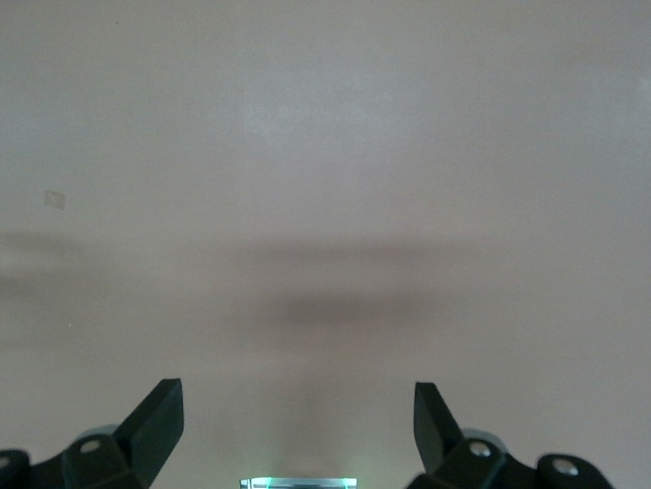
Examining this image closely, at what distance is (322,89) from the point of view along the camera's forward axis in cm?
53.9

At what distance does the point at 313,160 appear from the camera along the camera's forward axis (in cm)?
55.8

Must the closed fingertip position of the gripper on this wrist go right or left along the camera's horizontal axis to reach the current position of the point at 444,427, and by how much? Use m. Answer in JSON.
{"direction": "right", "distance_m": 0.045}

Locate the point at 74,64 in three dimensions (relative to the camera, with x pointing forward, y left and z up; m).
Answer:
(0.534, 0.347, 0.248)

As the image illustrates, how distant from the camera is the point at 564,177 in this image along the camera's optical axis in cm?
56.2

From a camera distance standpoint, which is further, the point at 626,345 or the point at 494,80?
the point at 626,345

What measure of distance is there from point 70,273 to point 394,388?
0.53 m

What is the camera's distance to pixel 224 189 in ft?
1.86

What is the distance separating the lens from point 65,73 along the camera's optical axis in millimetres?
536

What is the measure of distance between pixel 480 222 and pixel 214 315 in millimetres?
424

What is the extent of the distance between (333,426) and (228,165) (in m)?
0.45

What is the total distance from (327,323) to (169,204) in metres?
0.29

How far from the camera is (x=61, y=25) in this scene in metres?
0.52

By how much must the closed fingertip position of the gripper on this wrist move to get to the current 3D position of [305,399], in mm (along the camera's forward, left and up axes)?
(470, 25, -188)

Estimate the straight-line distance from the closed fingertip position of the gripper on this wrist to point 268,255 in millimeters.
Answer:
432

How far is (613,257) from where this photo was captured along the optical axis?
1.921ft

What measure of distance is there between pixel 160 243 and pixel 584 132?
0.63 metres

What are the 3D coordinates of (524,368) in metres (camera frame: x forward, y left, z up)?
(0.622, -0.312, -0.194)

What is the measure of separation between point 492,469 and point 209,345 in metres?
0.57

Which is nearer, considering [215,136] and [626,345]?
[215,136]

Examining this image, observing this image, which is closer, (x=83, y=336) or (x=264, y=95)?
(x=264, y=95)

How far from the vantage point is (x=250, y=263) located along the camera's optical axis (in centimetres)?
58.9

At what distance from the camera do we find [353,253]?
585 mm

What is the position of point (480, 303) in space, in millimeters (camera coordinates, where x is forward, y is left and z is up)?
(601, -233, -87)

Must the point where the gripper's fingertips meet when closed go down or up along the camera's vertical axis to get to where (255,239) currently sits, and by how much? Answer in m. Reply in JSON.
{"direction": "up", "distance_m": 0.069}
